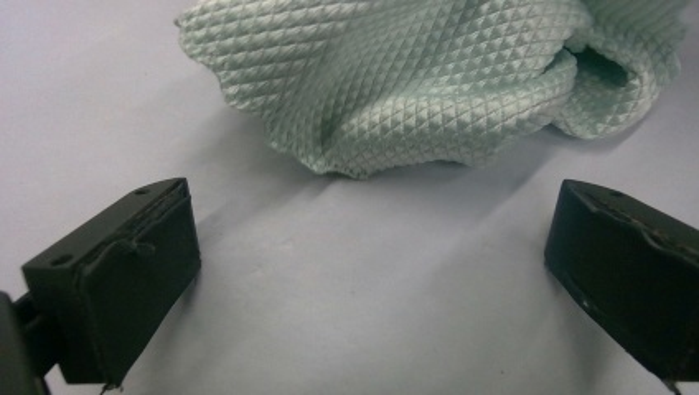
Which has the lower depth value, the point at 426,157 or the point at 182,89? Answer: point at 426,157
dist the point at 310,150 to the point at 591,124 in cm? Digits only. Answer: 8.7
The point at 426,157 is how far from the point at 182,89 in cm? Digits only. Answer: 8.3
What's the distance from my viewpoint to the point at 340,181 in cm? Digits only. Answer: 10.6
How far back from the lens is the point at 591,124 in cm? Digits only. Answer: 11.0
